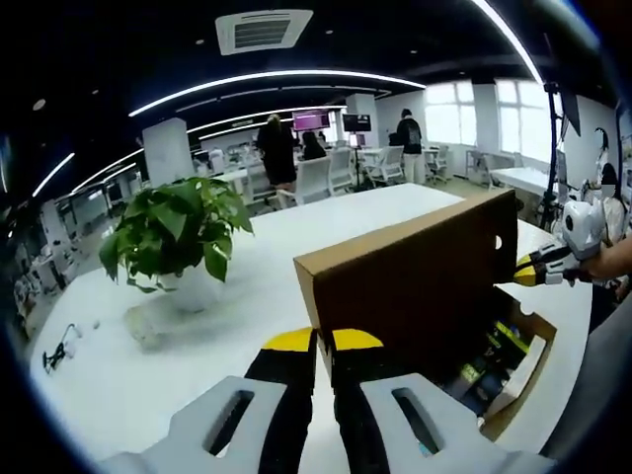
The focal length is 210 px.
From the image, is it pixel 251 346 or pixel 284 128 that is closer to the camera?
pixel 251 346

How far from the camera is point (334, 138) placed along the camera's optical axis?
590.0 cm

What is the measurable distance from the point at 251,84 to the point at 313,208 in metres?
4.61

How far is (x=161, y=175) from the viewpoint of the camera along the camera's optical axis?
383.1 centimetres

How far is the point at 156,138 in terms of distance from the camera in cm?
350.7

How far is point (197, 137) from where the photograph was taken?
492.3 cm

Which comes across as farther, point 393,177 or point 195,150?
point 195,150

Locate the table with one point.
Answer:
(148, 375)

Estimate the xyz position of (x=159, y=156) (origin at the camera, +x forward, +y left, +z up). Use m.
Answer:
(3.694, 4.032, 1.920)

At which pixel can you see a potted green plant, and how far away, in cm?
(177, 222), 25.9 cm

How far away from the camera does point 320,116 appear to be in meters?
3.08

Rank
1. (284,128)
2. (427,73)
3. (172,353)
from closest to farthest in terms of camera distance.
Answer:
(172,353) < (284,128) < (427,73)

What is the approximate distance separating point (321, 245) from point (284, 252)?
0.370ft

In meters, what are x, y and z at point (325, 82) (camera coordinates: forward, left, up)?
(4.489, -0.055, 4.041)

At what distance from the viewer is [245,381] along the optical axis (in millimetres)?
56

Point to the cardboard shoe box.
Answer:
(425,272)

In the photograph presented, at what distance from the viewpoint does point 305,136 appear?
2816 mm

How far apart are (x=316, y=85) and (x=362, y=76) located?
1.35m

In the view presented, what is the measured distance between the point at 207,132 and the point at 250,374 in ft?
22.25

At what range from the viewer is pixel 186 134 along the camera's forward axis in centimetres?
422.5
